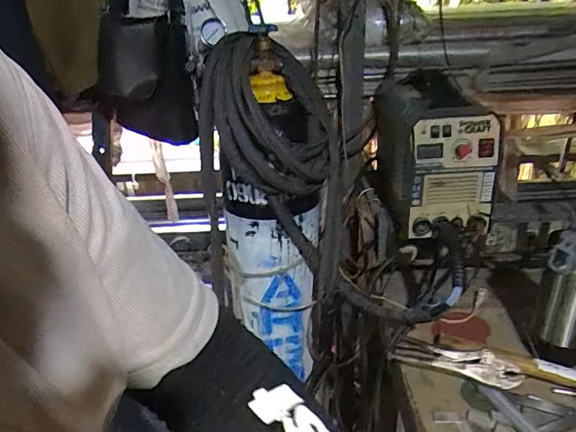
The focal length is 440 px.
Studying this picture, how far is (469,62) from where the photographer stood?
3.631 ft

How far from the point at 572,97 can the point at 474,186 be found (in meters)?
0.62

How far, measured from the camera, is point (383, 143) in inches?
43.80

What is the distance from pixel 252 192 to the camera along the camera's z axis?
0.84 meters

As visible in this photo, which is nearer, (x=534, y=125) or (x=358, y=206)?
(x=358, y=206)

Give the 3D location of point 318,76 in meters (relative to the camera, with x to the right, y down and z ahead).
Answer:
(0.071, -0.320, 1.013)

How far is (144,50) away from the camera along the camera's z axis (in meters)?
0.81

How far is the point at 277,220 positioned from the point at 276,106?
218 millimetres

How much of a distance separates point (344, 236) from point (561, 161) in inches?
73.90

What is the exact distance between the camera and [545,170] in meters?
2.57

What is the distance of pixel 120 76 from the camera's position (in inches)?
33.74

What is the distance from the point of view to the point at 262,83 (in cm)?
80.0

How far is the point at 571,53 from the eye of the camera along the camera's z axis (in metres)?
1.12

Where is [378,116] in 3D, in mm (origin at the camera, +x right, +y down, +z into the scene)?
(220, -243, 1081)

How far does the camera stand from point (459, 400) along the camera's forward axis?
72.8 cm

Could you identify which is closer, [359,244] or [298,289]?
[298,289]

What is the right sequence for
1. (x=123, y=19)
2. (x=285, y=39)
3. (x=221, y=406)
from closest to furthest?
(x=221, y=406) → (x=123, y=19) → (x=285, y=39)

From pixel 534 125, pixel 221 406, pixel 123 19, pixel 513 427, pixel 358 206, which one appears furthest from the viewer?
pixel 534 125

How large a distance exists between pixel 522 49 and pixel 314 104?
64.5cm

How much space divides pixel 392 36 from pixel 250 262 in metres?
0.60

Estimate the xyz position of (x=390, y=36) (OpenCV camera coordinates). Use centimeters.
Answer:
(23.2, -40.5, 99.9)

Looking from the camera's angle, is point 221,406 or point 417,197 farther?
point 417,197

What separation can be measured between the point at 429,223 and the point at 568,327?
29.2 centimetres
